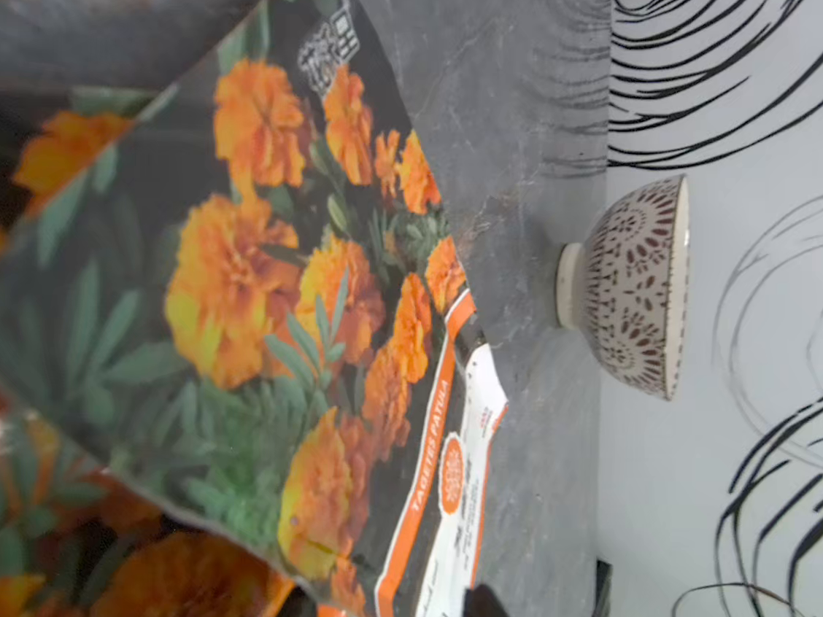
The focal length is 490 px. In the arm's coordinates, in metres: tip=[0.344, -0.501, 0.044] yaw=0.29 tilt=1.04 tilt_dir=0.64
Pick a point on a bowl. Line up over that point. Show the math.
Bowl: at (635, 286)
Where the gripper would land: (302, 555)
Error right in the image ≈ 0.185 m
Error up in the image ≈ 0.040 m
Image right, in the arm's axes = (cos(yaw), sin(yaw)) = (cos(0.29), sin(0.29)) = (0.958, 0.286)
Image up, in the arm's axes = (-sin(yaw), cos(yaw)) = (-0.286, 0.958)
Move = error right · image right + error up · image up = 0.185 · (0.958, 0.286) + 0.040 · (-0.286, 0.958) = (0.166, 0.091) m
New position = tip + move = (0.344, -0.501) + (0.166, 0.091) = (0.510, -0.410) m
Length of the move = √(0.166² + 0.091²) = 0.189 m
Lined up already (within 0.02 m)? 0.189 ≥ 0.02, so no
